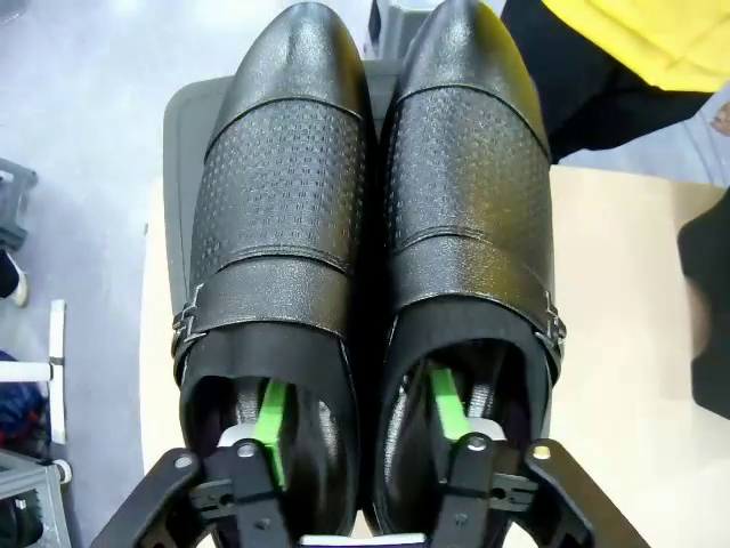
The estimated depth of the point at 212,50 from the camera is 133 cm.
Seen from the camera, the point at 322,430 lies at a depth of 11 cm.
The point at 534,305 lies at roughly 11 cm from the camera.
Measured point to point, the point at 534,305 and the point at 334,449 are 7 cm apart.
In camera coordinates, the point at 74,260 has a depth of 124 cm.
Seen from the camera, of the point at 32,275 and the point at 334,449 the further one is the point at 32,275.
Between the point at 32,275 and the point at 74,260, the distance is 24 cm.
